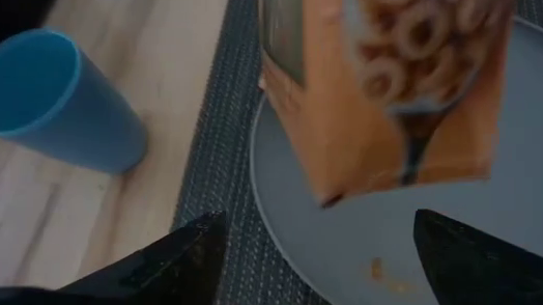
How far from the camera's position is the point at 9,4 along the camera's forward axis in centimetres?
38.3

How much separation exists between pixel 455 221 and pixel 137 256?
82 millimetres

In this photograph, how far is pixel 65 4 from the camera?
1.358ft

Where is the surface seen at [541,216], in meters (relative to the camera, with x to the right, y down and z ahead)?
(0.184, 0.043, 0.212)

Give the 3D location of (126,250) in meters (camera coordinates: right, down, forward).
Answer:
(-0.114, 0.078, 0.269)

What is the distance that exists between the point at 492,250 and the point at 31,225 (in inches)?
13.44

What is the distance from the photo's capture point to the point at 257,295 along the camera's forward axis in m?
0.235

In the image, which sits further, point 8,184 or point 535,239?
point 8,184

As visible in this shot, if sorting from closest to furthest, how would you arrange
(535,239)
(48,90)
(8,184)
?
1. (535,239)
2. (48,90)
3. (8,184)

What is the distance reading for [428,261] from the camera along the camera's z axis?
92 millimetres

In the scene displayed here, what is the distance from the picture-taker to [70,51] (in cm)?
24.5

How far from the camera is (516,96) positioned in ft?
0.829

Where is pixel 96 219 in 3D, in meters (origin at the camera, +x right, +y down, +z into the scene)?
(-0.145, 0.056, 0.286)

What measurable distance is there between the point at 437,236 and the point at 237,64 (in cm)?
27.3

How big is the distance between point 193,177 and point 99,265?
0.098 metres

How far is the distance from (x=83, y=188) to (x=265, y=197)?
16.8 cm

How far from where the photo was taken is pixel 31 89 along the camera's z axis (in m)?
0.262

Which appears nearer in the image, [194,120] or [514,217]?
[514,217]

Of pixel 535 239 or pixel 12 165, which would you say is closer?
pixel 535 239

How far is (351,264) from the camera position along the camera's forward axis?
0.741ft

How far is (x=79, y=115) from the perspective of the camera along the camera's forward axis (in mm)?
226

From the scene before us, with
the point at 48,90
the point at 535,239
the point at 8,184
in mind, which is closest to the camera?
the point at 535,239
